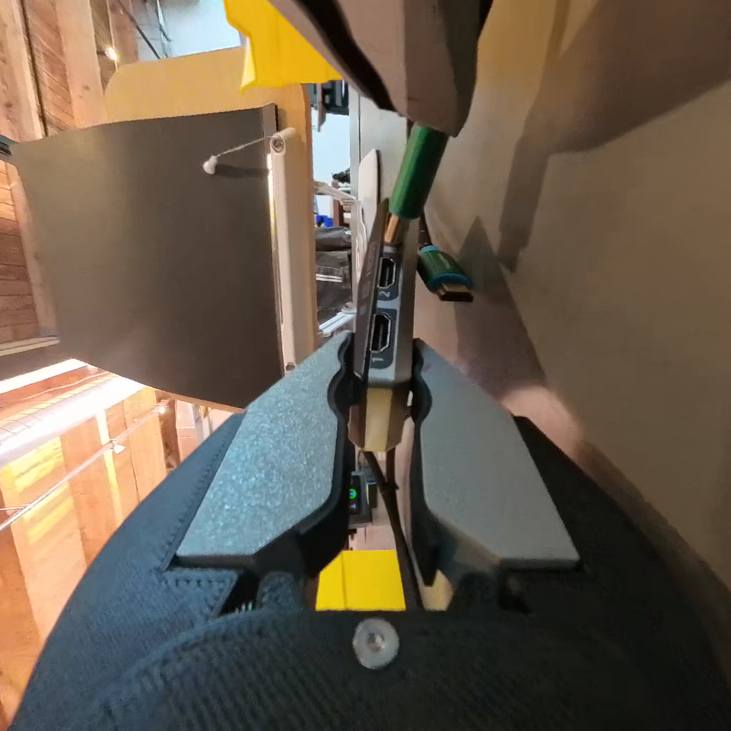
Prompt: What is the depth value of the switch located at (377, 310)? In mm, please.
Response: Looks like 123 millimetres.

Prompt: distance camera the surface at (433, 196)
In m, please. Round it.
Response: Depth: 0.21 metres.

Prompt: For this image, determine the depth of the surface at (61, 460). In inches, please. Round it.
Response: About 158 inches from the camera.

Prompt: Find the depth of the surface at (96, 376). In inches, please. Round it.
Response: The depth is 159 inches.

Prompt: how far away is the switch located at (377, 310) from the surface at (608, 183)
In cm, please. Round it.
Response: Somewhere around 7 centimetres.

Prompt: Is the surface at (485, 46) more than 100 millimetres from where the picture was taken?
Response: Yes.

